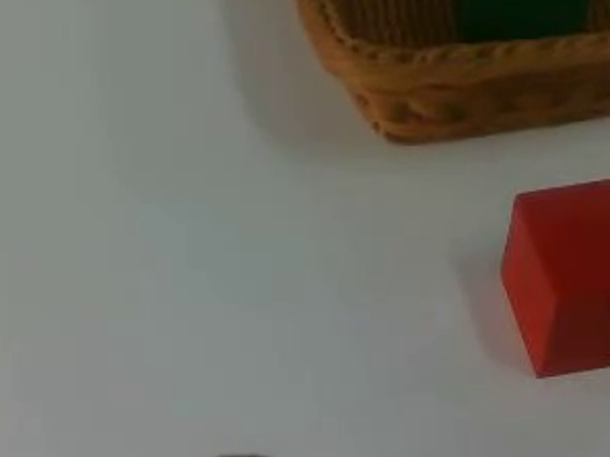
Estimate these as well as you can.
[request] distance from camera to the wicker basket at x=357, y=71? No need to be exact.
[reply] 47 centimeters.
[request] distance from camera to the red cube at x=594, y=274? No need to be exact.
[reply] 43 centimeters.
[request] distance from camera to pixel x=139, y=7? No need to be exact.
[reply] 59 centimeters.
[request] distance from camera to pixel x=386, y=120? No need to be exact.
[reply] 52 centimeters.
[request] distance from camera to pixel x=287, y=252? No need to be exact.
[reply] 50 centimeters.
[request] distance from camera to pixel x=586, y=250? No need to be exact.
[reply] 44 centimeters.
[request] Along the viewing direction, how far away is pixel x=153, y=25? No need to be exact.
[reply] Approximately 58 centimeters.
